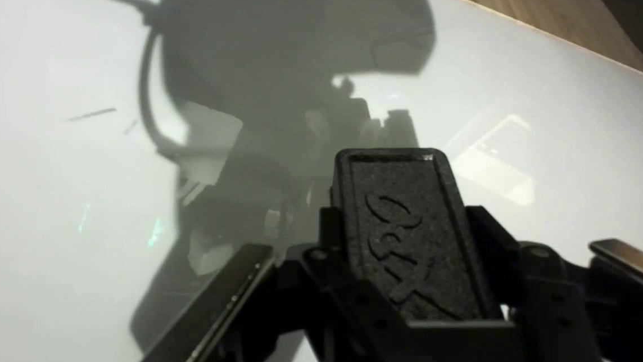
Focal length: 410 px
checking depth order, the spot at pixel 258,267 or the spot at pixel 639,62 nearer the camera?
The spot at pixel 258,267 is closer to the camera.
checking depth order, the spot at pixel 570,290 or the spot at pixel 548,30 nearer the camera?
The spot at pixel 570,290 is closer to the camera.
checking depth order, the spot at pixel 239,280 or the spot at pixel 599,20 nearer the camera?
The spot at pixel 239,280 is closer to the camera.
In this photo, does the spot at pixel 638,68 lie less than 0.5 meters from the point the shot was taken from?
No
